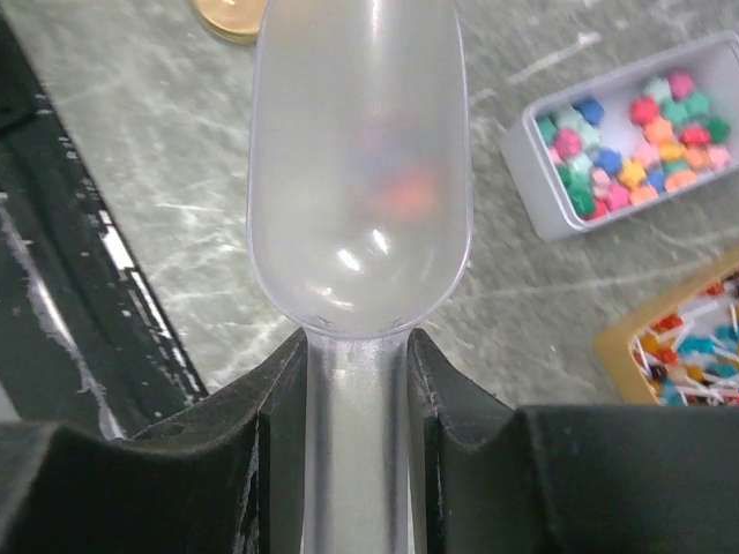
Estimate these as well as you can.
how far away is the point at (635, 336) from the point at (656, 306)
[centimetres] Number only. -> 5.1
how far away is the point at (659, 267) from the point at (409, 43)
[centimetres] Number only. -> 39.0
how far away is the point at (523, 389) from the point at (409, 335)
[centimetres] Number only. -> 29.9
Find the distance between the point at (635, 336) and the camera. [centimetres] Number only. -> 35.6
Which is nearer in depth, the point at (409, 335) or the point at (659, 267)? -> point at (409, 335)
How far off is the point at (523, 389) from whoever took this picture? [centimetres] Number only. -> 39.7
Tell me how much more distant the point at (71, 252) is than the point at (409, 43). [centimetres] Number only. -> 26.4
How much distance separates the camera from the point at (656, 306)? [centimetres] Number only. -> 38.8
